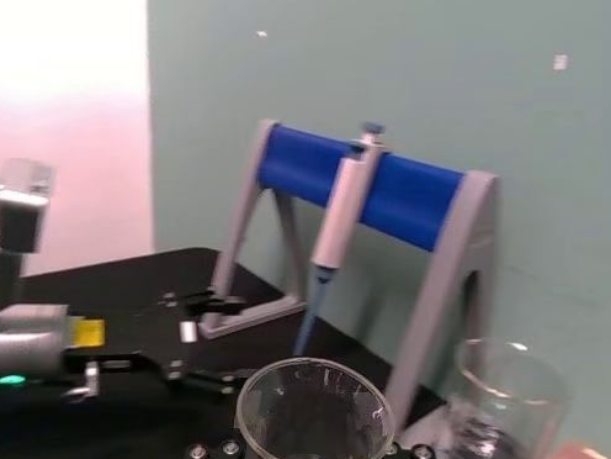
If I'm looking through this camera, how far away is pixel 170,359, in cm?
36.5 centimetres.

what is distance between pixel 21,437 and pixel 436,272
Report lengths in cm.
roughly 39.5 centimetres

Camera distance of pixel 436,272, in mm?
It's about 393 millimetres away.

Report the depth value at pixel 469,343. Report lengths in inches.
Around 17.7 inches.

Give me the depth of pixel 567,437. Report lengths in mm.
Pixel 567,437 sits about 447 millimetres away.

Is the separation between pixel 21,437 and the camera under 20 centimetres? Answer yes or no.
No.

